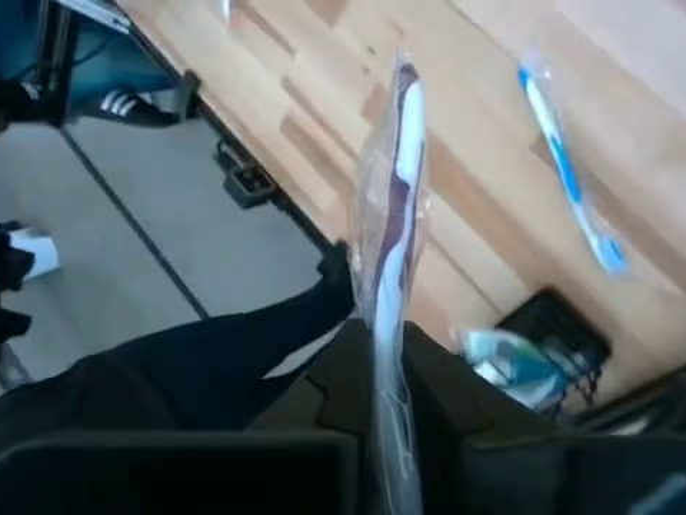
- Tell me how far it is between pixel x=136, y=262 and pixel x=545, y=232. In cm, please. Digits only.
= 237
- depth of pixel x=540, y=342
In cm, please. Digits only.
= 43
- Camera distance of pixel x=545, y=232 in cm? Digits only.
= 42
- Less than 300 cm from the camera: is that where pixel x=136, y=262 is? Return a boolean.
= True
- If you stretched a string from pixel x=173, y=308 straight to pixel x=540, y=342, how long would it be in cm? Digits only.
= 220
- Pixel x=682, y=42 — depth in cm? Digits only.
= 33
